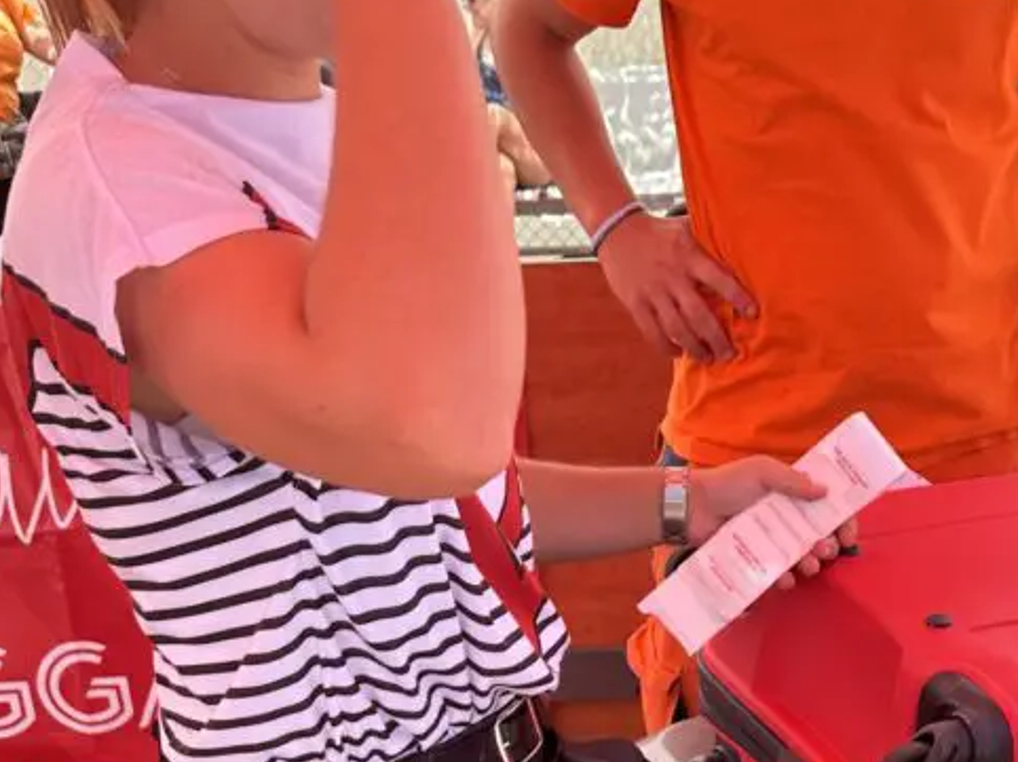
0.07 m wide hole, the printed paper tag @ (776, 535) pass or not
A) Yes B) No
A) Yes
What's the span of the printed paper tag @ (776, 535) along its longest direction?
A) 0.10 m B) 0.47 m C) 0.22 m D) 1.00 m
C) 0.22 m
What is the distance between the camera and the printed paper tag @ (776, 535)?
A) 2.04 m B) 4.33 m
A) 2.04 m
